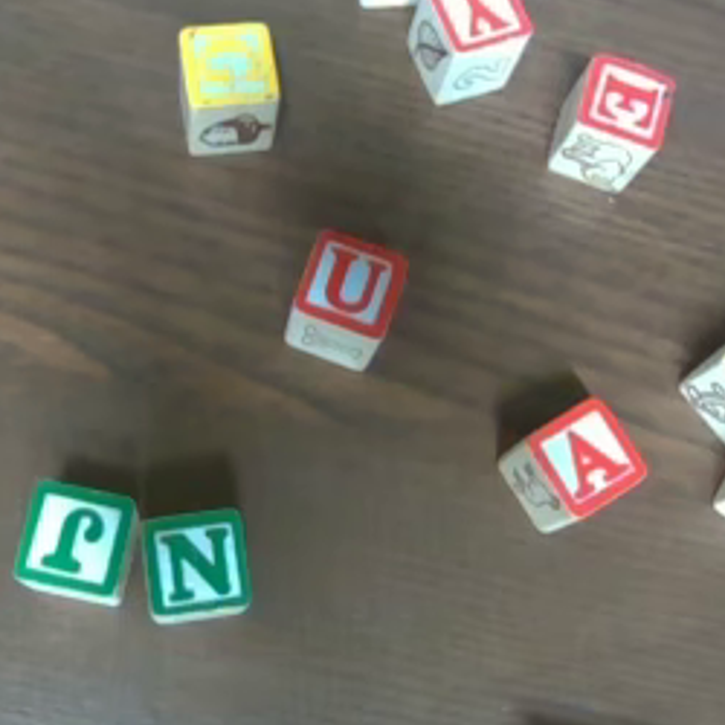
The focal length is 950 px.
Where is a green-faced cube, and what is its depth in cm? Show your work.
Location: (79, 520)
Edge pixels: (65, 597), (89, 489)
Size in pixels = √((89 − 65)² + (597 − 489)²) = 111 px
True size ≈ 3.2 cm
Depth = focal length × true size ÷ size in pixels = 950 × 3.2 ÷ 111 = 27.4 cm
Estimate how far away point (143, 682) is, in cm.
29.6
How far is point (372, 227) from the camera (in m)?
0.34
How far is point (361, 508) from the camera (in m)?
0.31
